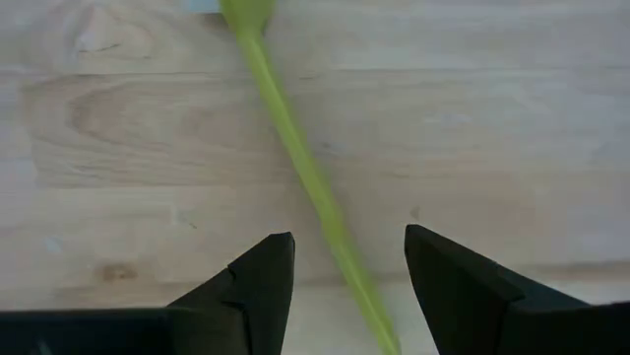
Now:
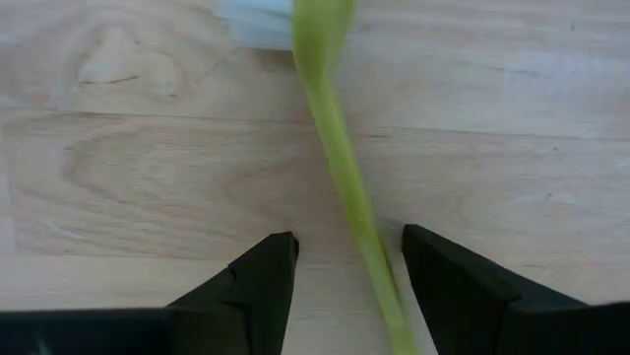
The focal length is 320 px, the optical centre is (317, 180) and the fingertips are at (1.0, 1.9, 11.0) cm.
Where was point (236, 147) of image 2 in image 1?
[198, 94]
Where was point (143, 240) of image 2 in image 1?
[135, 172]
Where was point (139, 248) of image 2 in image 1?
[132, 179]
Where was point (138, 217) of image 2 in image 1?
[128, 154]
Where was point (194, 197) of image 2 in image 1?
[171, 135]
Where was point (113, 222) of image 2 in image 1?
[110, 159]
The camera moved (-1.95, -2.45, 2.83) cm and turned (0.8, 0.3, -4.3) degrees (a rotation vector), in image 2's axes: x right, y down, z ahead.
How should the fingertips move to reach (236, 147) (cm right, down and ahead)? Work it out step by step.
In image 1: (198, 94)
Lens distortion: small
Without the rotation = (198, 94) rotated by (-0.8, -0.3, 4.3) degrees = (203, 90)
Parallax in y = 90 - 147 = -57 px
Pixels from centre = 90 - 180 = -90 px
Depth = (focal length * move down - pixels from centre * move ahead) / parallax = (320 * (-2.45) - (-90) * 2.83) / (-57) = (-784 - (-254.7)) / (-57) = -529.3 / (-57) = 9.3 cm
Right of the camera = (x - centre x) * depth / focal length = (236 - 317) * 9.3 / 320 = -2.4 cm
Down from the camera = (y - centre y) * depth / focal length = (147 - 180) * 9.3 / 320 = -1.0 cm
Offset = (right, down, depth) - fingertips = (-2.4, -1.0, 9.3) - (1.0, 1.9, 11.0) = (-3.4, -2.9, -1.7) cm
Between the fingers? no
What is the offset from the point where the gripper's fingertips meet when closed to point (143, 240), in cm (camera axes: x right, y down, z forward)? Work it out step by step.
In image 1: (135, 172)
Lens distortion: small
Without the rotation = (135, 172) rotated by (-0.8, -0.3, 4.3) degrees = (134, 163)
Parallax in y = 163 - 240 = -77 px
Pixels from centre = 163 - 180 = -17 px
Depth = (focal length * move down - pixels from centre * move ahead) / parallax = (320 * (-2.45) - (-17) * 2.83) / (-77) = (-784 - (-48.11)) / (-77) = -735.89 / (-77) = 9.6 cm
Right of the camera = (x - centre x) * depth / focal length = (143 - 317) * 9.6 / 320 = -5.2 cm
Down from the camera = (y - centre y) * depth / focal length = (240 - 180) * 9.6 / 320 = 1.8 cm
Offset = (right, down, depth) - fingertips = (-5.2, 1.8, 9.6) - (1.0, 1.9, 11.0) = (-6.2, -0.1, -1.4) cm
Between the fingers? no
